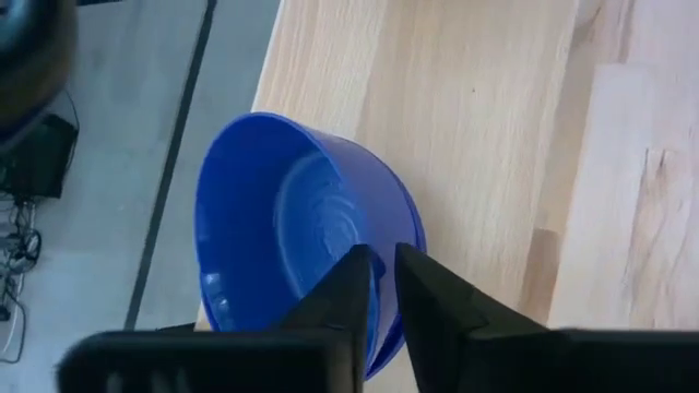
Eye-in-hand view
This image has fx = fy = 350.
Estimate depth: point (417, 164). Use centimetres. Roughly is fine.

about 21 cm

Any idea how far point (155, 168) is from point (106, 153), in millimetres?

about 460 mm

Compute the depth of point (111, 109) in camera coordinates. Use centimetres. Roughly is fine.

about 205 cm

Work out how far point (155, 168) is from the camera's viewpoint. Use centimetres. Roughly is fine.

about 181 cm

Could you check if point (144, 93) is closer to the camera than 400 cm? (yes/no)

yes

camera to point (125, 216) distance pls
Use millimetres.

about 1851 mm

